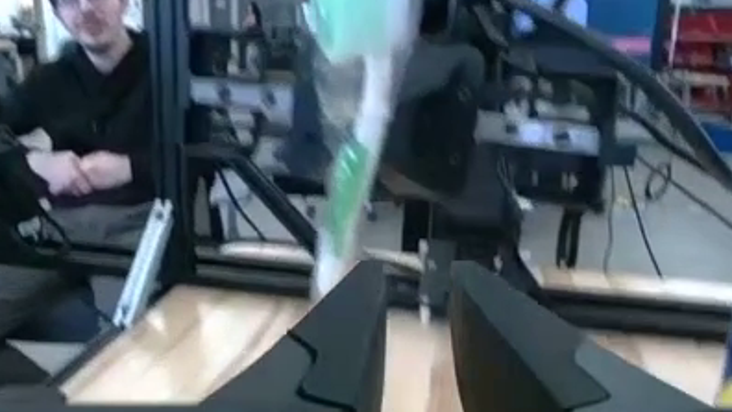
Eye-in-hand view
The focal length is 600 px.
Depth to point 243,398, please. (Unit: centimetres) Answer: Roughly 6.2 centimetres from the viewpoint.
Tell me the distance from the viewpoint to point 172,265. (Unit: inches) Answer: That's 28.9 inches.
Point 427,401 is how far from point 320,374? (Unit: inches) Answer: Roughly 19.7 inches.
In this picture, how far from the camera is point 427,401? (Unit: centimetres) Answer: Point 427,401 sits about 53.8 centimetres away.
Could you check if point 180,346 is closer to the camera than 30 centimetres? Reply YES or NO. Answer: NO
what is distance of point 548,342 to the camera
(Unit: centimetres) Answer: It's about 7.3 centimetres away.
